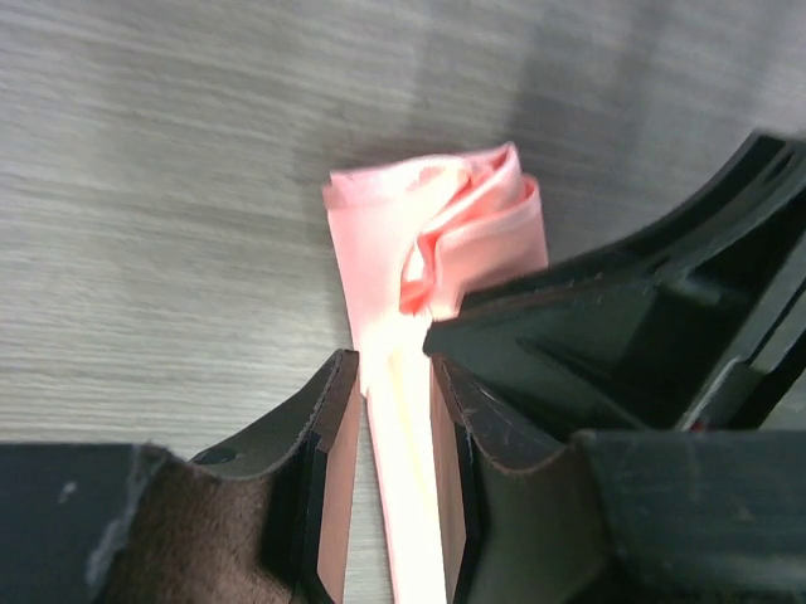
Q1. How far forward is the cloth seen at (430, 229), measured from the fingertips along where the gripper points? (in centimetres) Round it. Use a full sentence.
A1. For the fingertips to be even with the cloth seen at (430, 229), the arm must advance 5 cm.

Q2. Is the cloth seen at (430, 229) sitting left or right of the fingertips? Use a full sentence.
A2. In this image, the cloth seen at (430, 229) sits on the gripper's right.

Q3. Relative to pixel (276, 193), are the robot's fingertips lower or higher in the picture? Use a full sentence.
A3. The robot's fingertips are lower in the picture.

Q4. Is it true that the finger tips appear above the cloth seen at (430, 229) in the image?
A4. No.

